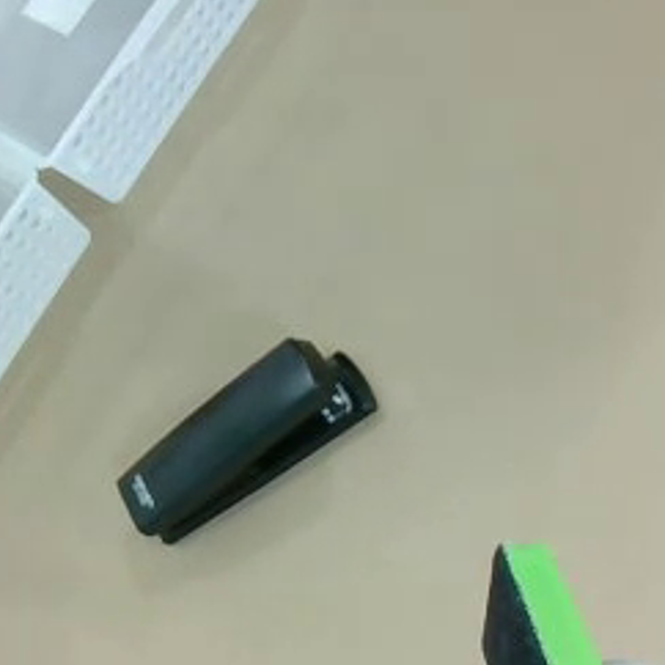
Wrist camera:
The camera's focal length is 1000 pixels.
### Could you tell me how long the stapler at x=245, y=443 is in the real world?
119 mm

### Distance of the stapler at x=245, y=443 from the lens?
422 mm

